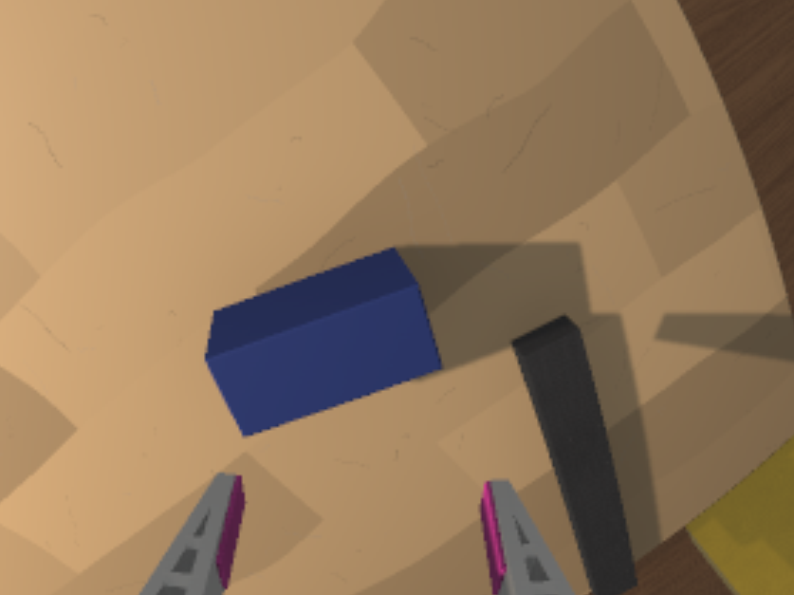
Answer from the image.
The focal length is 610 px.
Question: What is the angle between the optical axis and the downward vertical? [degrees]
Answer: 25°

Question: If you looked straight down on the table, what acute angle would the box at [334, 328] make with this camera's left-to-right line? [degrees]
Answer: 16°

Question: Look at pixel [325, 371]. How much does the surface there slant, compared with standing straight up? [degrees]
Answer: 90°

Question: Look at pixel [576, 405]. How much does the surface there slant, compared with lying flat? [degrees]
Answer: 0°

